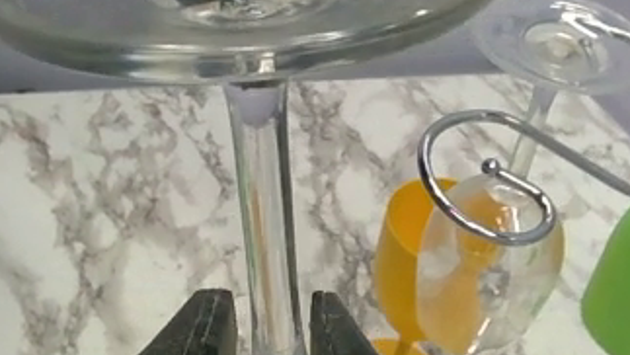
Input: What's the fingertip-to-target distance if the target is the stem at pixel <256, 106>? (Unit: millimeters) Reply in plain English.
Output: The distance from the fingertips to the stem at pixel <256, 106> is 53 millimeters.
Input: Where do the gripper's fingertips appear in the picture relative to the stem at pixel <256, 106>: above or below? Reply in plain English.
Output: In the picture, the gripper's fingertips are below the stem at pixel <256, 106>.
